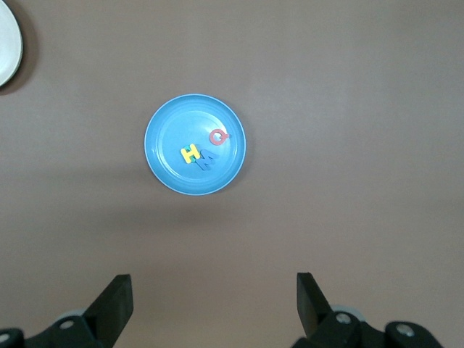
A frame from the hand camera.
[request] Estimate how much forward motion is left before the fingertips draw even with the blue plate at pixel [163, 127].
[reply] 0.409 m
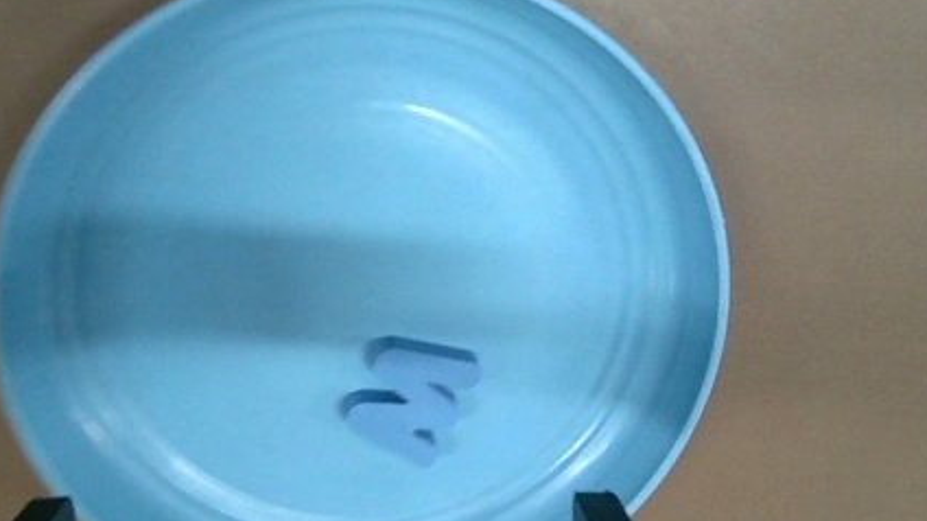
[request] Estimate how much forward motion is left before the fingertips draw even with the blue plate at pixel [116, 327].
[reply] 0.078 m
